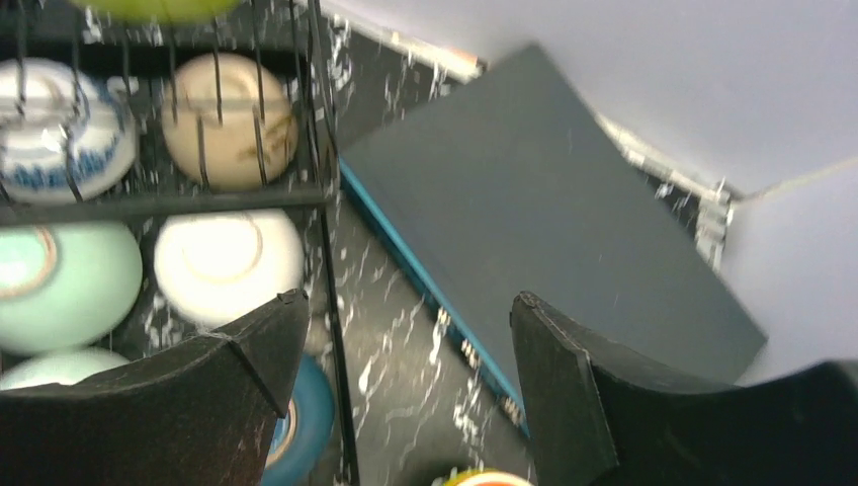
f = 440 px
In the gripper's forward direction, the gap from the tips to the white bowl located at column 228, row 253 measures 12.2 cm.
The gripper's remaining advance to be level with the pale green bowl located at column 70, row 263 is 10.8 cm.
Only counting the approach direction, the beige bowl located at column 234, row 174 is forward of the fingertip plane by 20.9 cm.
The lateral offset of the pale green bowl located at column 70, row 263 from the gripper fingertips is 24.4 cm to the left.
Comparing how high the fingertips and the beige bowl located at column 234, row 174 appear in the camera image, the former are lower.
